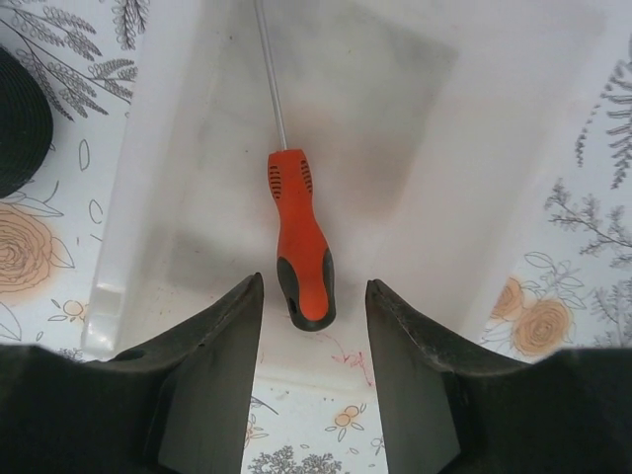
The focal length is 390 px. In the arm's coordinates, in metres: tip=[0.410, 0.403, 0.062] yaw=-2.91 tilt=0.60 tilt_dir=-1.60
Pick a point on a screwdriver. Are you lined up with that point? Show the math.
Screwdriver: at (301, 247)
Going straight down, the gripper lands at: (308, 271)
Gap right in the image ~ -0.003 m
Gap up in the image ~ 0.010 m
Image right, in the arm's axes = (cos(yaw), sin(yaw)) = (cos(-2.91), sin(-2.91)) = (-0.973, -0.230)
Image up, in the arm's axes = (-sin(yaw), cos(yaw)) = (0.230, -0.973)
Move = gap right * image right + gap up * image up = -0.003 * (-0.973, -0.230) + 0.010 * (0.230, -0.973) = (0.005, -0.009) m
Goal = tip + move = (0.410, 0.403) + (0.005, -0.009) = (0.415, 0.394) m
Length of the move = sqrt(0.005**2 + (-0.009)**2) = 0.010 m
Lined up (within 0.02 m)? 0.010 < 0.02, so yes
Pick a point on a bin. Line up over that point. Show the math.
Bin: at (128, 247)
Going straight down, the gripper lands at: (308, 271)
Gap right in the image ~ -0.079 m
Gap up in the image ~ 0.004 m
Image right, in the arm's axes = (cos(yaw), sin(yaw)) = (cos(-2.91), sin(-2.91)) = (-0.973, -0.230)
Image up, in the arm's axes = (-sin(yaw), cos(yaw)) = (0.230, -0.973)
Move = gap right * image right + gap up * image up = -0.079 * (-0.973, -0.230) + 0.004 * (0.230, -0.973) = (0.078, 0.014) m
Goal = tip + move = (0.410, 0.403) + (0.078, 0.014) = (0.488, 0.417) m
Length of the move = sqrt(0.078**2 + 0.014**2) = 0.079 m
Lined up to begin with (within 0.02 m)? 0.079 >= 0.02, so no
